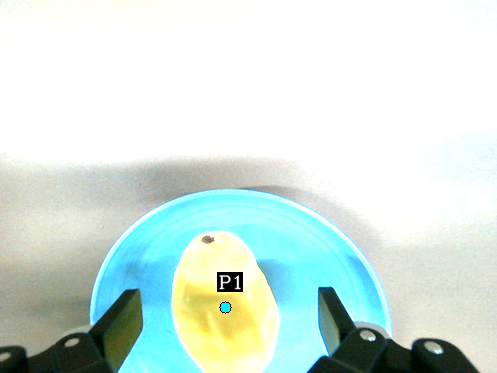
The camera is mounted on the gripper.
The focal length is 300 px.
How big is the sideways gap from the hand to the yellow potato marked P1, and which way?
0.1 inches to the left
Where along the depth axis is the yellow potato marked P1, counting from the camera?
Approx. 6.3 inches
